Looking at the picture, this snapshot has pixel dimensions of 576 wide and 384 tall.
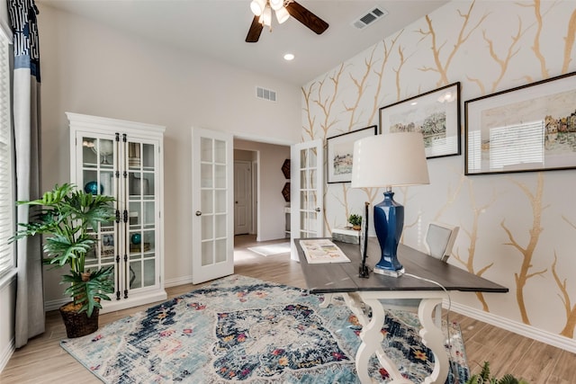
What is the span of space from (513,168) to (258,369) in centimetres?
249

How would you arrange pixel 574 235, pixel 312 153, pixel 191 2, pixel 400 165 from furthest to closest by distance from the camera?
pixel 312 153, pixel 191 2, pixel 574 235, pixel 400 165

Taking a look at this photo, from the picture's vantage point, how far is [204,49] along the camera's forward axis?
10.7 ft

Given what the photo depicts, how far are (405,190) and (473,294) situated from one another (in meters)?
1.18

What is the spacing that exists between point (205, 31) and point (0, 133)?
2104 millimetres

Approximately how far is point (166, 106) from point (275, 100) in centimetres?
169

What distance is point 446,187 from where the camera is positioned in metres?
2.53

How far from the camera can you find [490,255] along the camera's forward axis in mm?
2242

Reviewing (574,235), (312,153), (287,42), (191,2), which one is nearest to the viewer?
(574,235)

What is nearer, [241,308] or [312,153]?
[241,308]

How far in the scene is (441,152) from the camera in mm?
2568

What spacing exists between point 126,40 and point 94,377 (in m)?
3.24

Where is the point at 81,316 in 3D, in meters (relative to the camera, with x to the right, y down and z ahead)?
(-1.64, 0.99, 2.02)

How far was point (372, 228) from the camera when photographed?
3213mm

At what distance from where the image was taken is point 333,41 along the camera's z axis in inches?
123

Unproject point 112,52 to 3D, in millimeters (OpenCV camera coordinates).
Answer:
(-1951, -1547, 2820)

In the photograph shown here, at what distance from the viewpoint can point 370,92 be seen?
3.30m

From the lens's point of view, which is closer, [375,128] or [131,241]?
[131,241]

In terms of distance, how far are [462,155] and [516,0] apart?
129 centimetres

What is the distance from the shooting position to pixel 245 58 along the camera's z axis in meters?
3.47

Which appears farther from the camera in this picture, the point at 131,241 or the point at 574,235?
the point at 131,241

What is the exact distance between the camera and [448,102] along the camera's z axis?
98.7 inches

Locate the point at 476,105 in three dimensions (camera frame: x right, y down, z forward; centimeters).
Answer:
(171, -78, 231)
